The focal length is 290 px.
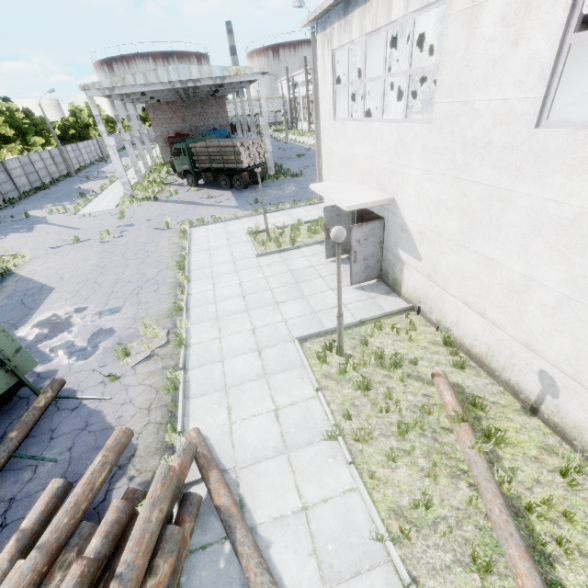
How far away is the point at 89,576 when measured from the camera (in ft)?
12.2

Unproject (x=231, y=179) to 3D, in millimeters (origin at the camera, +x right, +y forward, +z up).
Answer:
(-5268, 24609, 9575)

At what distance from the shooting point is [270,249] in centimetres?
1374

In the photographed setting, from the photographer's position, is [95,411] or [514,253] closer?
[514,253]

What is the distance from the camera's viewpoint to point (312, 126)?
63344 mm

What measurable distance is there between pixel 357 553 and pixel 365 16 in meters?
11.8

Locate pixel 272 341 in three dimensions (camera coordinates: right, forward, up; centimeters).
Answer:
(-62, 839, -135)

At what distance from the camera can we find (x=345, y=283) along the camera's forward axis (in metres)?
10.6

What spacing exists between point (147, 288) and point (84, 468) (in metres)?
7.27

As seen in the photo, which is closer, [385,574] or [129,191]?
[385,574]

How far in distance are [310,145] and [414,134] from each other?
41668mm

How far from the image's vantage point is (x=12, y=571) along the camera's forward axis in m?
3.99

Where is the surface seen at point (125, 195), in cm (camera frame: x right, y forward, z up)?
(-1542, 2689, 903)

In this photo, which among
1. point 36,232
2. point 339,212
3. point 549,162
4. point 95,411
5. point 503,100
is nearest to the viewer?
point 549,162

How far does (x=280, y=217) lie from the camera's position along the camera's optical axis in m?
17.6

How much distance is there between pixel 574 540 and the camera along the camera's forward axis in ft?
13.5

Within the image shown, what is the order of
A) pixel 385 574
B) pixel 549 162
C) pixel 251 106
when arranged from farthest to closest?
pixel 251 106 > pixel 549 162 > pixel 385 574

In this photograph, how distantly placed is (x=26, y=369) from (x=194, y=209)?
15986 mm

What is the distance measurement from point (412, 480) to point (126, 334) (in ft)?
28.2

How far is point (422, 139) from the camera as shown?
22.7ft

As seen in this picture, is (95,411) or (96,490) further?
(95,411)

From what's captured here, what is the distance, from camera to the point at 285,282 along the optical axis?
11.1 metres

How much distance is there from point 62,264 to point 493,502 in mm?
18639
